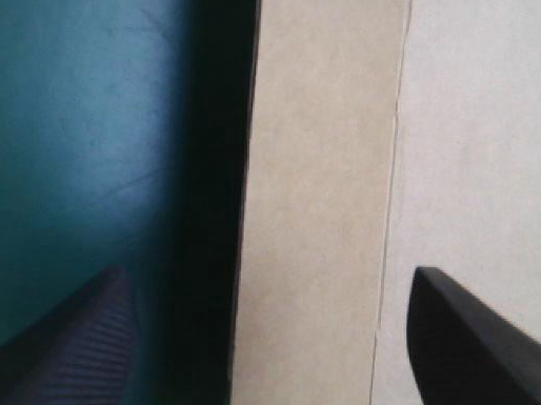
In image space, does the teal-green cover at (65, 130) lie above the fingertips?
yes
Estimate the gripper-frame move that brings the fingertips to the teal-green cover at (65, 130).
left by 72 mm, up by 20 mm, forward by 74 mm
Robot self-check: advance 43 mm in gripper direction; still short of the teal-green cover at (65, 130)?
yes
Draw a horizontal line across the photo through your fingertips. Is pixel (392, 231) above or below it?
above
